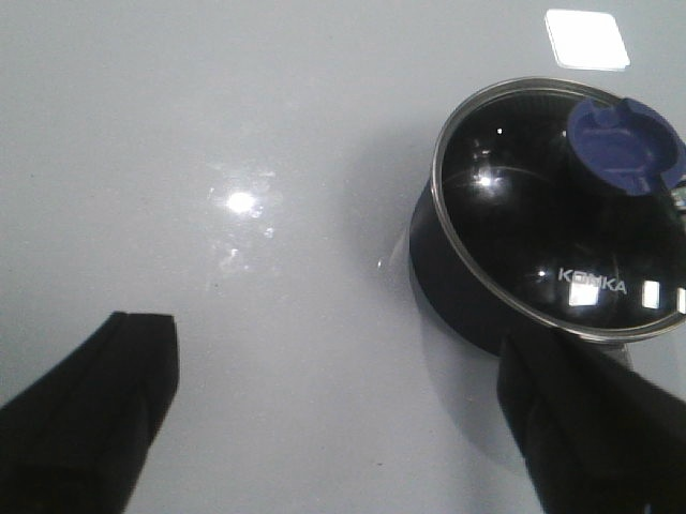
pixel (338, 290) camera distance ... 36.3cm
Euclidean pixel (41, 380)–pixel (255, 187) ... 31.4cm
pixel (632, 427) depth value ... 7.7cm
pixel (308, 196) camera depth ... 39.6cm
distant one of pixel (41, 380), pixel (110, 126) ... pixel (110, 126)
Euclidean distance pixel (572, 198) to pixel (632, 427) ... 23.4cm
spatial distance pixel (110, 126) to pixel (338, 290) ... 21.4cm
distance from camera to pixel (255, 187) ... 39.4cm
